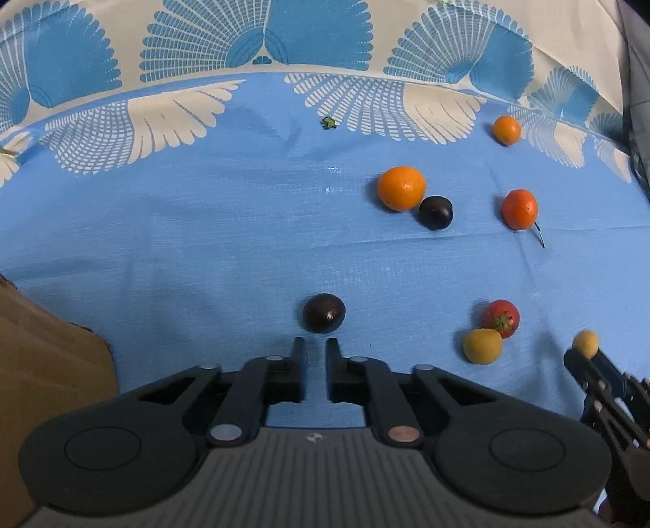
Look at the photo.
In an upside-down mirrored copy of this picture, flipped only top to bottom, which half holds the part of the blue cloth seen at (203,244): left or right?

left

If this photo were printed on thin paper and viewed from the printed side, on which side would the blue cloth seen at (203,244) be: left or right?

left

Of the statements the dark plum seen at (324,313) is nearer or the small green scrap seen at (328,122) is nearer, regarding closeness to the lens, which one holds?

the dark plum is nearer

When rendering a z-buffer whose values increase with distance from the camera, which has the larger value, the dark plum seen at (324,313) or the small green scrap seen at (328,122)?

the small green scrap

